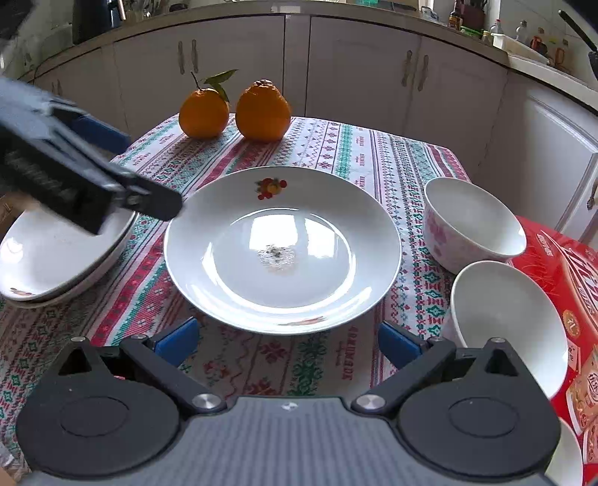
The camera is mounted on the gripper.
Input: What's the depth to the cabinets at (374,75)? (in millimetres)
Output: about 795 mm
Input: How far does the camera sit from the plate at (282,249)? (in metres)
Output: about 0.237 m
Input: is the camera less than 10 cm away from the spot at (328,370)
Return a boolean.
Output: false
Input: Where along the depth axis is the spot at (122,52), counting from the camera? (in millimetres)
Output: about 769 mm
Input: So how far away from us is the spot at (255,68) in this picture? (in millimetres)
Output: about 838 mm
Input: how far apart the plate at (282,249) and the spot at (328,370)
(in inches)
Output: about 4.3 in
